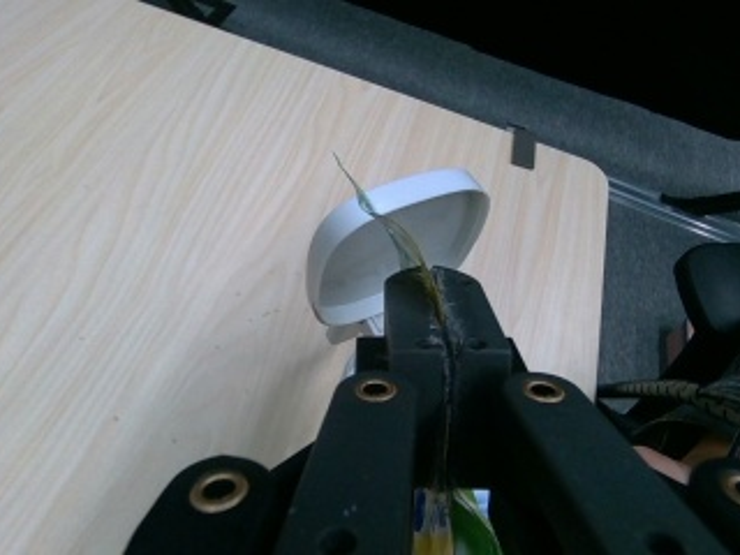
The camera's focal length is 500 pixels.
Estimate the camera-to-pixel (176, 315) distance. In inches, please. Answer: 12.8
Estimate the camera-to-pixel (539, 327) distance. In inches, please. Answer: 14.4
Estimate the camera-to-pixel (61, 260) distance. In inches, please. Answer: 13.1
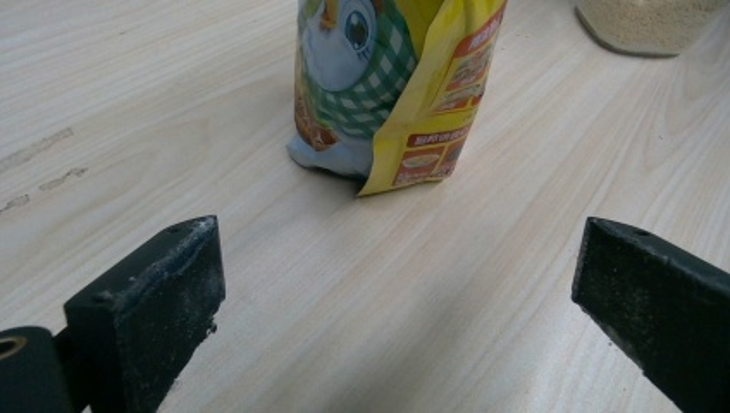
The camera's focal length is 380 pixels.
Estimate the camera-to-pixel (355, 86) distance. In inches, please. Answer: 4.6
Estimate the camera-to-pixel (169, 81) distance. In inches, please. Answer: 8.0
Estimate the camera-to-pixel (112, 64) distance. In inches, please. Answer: 8.1
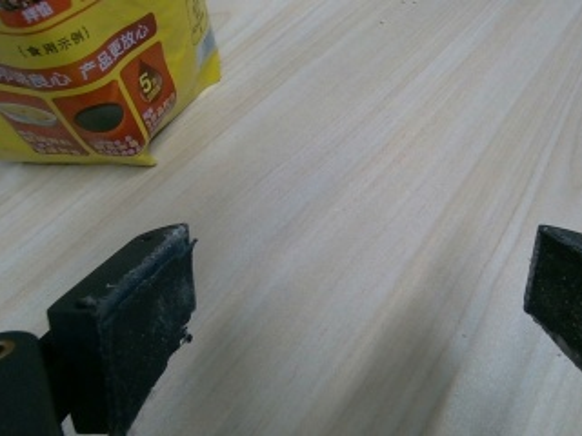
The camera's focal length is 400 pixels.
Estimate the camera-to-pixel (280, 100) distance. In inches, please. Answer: 6.3
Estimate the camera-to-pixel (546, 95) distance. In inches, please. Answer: 6.6
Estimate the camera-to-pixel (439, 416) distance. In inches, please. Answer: 4.1
